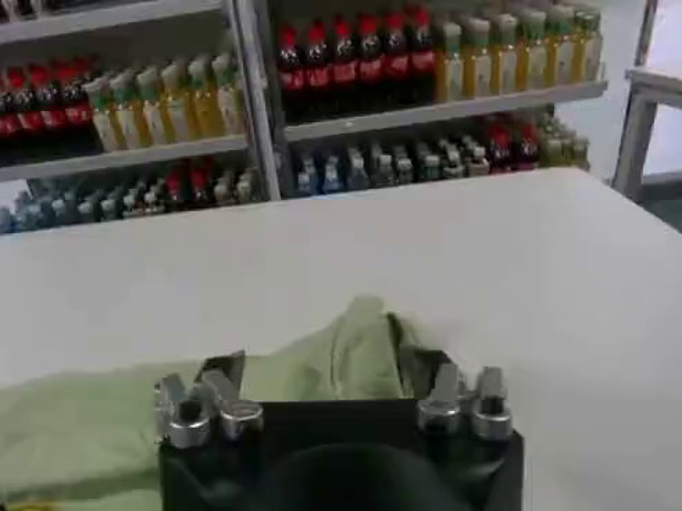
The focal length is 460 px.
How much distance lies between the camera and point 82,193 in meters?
1.462

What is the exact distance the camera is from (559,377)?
12.46 inches

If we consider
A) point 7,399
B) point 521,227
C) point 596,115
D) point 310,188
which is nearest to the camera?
point 7,399

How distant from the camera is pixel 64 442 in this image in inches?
11.86

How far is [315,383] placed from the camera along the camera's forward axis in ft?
1.066

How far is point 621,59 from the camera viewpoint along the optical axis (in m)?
1.771

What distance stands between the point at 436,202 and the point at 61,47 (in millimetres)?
1446

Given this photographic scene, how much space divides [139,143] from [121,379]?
1.117m

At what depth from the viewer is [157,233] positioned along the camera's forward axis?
0.594m

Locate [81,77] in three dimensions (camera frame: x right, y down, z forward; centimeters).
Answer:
(-74.0, -50.8, 127.1)

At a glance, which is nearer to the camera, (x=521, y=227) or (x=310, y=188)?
(x=521, y=227)

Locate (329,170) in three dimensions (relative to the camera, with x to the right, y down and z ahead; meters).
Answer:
(-0.035, -0.260, 1.417)

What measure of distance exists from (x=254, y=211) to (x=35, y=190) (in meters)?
1.360

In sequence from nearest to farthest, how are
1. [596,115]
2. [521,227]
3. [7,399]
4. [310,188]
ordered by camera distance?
[7,399], [521,227], [310,188], [596,115]

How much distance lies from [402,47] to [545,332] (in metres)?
1.077

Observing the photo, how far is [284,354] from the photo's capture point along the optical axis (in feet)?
1.172

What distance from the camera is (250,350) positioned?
0.371m

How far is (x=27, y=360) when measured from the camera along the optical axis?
0.388m

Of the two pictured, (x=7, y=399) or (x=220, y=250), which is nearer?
(x=7, y=399)

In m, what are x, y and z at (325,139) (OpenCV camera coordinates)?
(-0.052, -0.380, 1.523)

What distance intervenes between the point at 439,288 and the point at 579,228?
0.598 feet

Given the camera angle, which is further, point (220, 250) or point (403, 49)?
point (403, 49)

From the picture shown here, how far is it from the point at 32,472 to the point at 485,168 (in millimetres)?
1303
